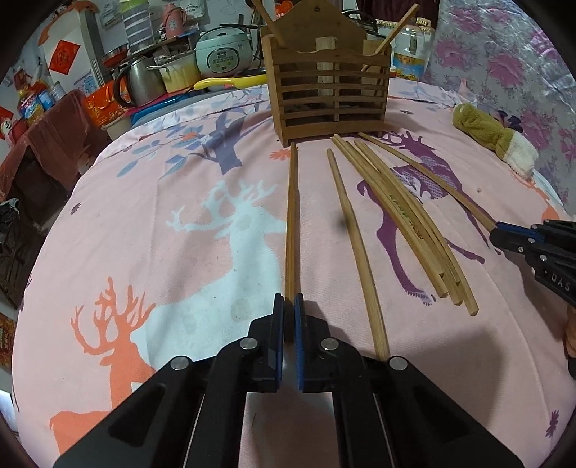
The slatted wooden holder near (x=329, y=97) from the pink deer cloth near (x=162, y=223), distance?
around 221 mm

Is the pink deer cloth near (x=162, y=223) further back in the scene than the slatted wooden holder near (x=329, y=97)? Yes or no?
no

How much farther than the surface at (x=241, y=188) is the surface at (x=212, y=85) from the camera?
around 329 mm

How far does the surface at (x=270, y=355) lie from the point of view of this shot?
around 76 mm

